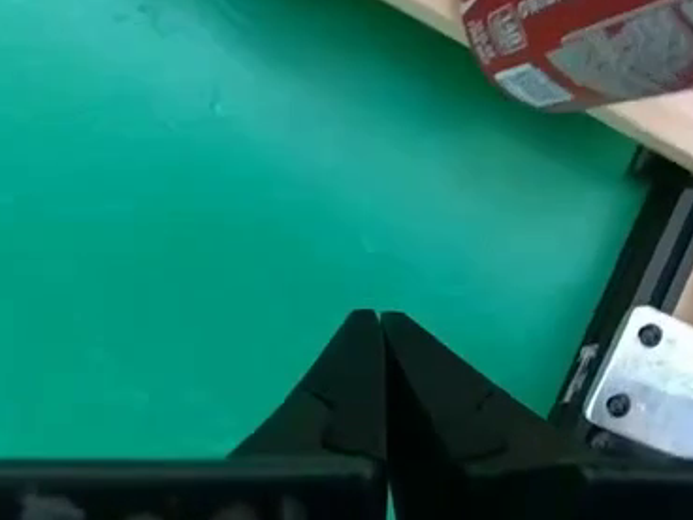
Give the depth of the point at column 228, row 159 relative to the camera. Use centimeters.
I'd estimate 21.2 centimeters.
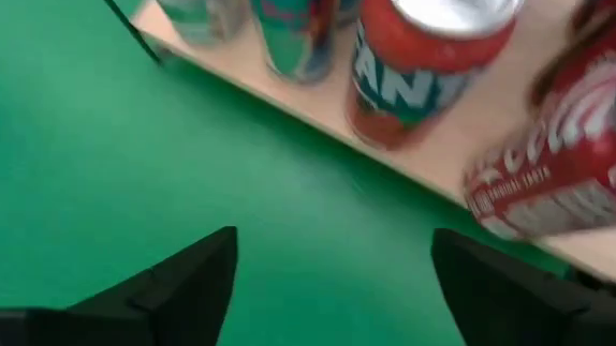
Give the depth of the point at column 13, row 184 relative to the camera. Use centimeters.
I'd estimate 29.3 centimeters.
